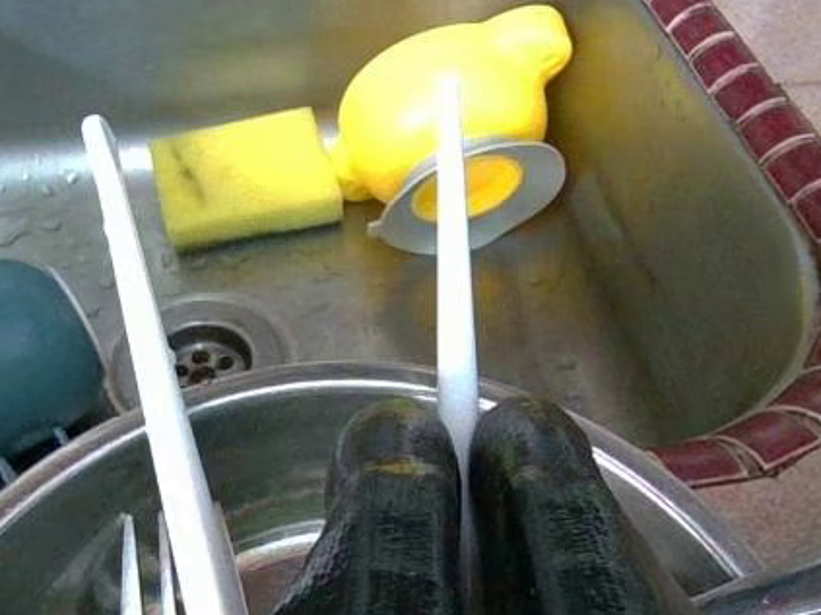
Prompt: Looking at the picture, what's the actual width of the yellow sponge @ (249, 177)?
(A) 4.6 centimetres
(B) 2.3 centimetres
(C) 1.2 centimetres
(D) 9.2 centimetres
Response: (D) 9.2 centimetres

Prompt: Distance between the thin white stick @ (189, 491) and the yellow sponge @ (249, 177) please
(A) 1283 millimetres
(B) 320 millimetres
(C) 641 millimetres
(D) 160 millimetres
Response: (B) 320 millimetres

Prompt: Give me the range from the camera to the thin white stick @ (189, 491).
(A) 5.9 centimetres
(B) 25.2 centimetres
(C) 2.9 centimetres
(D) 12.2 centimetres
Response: (D) 12.2 centimetres

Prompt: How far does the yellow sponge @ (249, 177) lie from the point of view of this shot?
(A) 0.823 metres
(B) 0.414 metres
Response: (B) 0.414 metres

